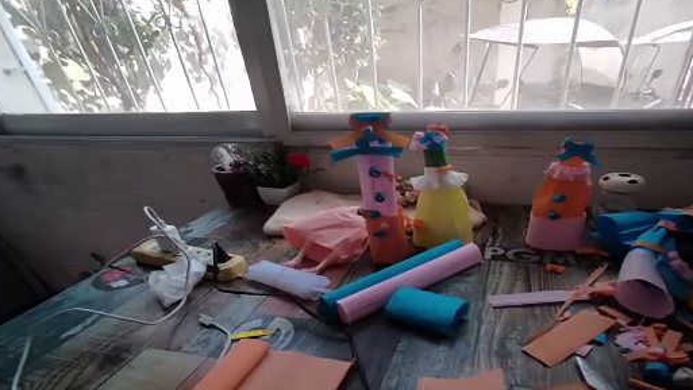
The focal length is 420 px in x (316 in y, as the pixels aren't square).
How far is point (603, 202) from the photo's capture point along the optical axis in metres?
0.684

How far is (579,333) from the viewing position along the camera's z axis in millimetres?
441

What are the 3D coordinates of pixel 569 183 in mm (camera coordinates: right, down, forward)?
(326, -22, 586)

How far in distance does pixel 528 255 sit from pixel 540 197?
12.4cm

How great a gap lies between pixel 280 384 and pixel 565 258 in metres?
0.468

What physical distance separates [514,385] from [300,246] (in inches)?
16.42

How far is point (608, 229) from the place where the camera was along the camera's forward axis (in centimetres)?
59.9

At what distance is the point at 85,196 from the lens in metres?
1.385

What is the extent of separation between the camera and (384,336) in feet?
1.576

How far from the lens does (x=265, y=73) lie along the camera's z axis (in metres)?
0.891

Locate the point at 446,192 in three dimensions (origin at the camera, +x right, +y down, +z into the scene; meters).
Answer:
(0.157, -0.005, 0.642)

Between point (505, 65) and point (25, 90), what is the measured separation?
3231 mm

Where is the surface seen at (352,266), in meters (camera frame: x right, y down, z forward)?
(0.012, 0.152, 0.663)

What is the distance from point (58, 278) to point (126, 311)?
131.2cm

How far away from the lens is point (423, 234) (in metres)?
0.695

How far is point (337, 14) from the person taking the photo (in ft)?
12.180

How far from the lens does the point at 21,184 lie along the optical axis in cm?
143.6
